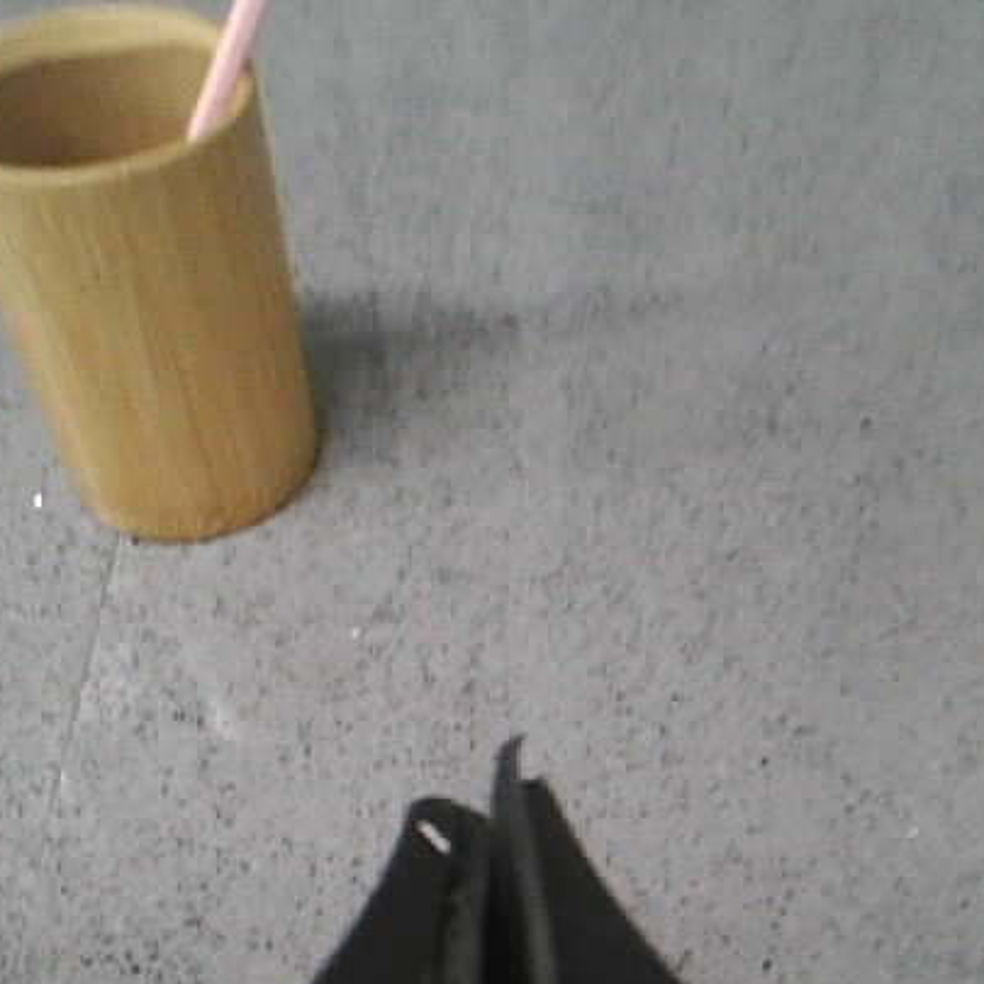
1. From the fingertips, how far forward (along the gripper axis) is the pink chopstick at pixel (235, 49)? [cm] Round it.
21 cm
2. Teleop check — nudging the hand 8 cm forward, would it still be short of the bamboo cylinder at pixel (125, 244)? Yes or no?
yes
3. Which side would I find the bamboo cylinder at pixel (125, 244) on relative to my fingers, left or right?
left
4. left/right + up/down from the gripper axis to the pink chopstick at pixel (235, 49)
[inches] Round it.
2 in to the left, then 3 in up
